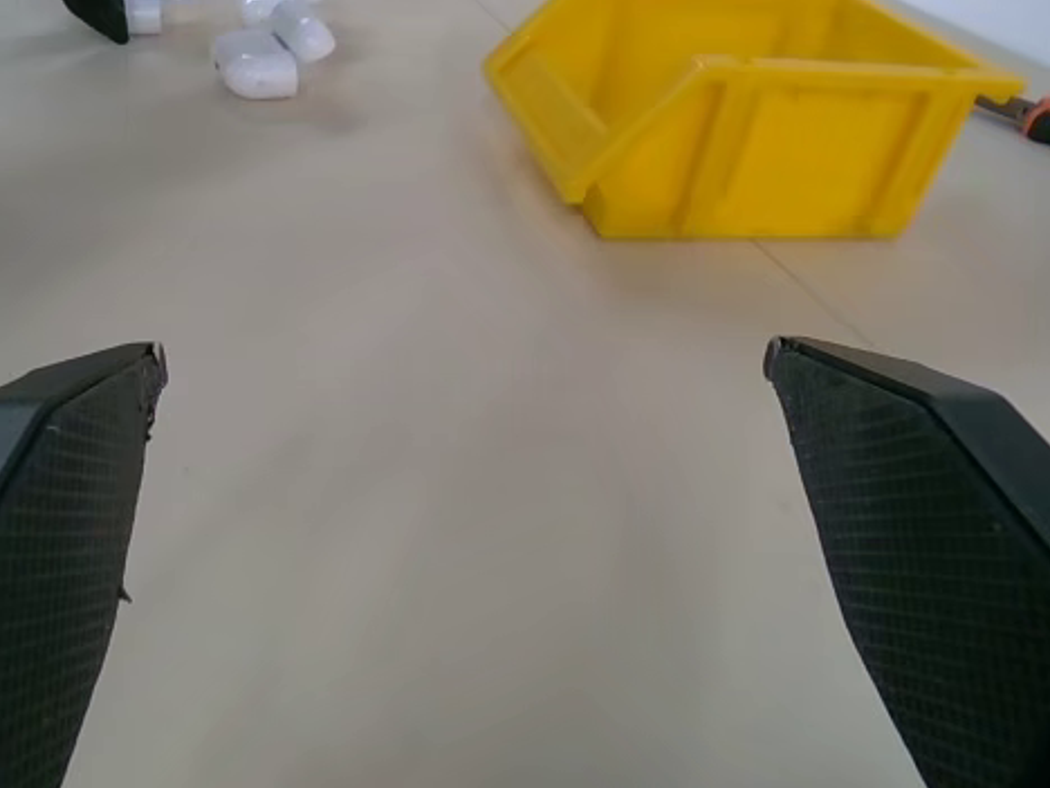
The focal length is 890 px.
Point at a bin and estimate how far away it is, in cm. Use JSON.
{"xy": [687, 104], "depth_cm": 32.3}
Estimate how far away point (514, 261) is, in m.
0.354
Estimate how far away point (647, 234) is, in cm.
36.9
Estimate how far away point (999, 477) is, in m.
0.066
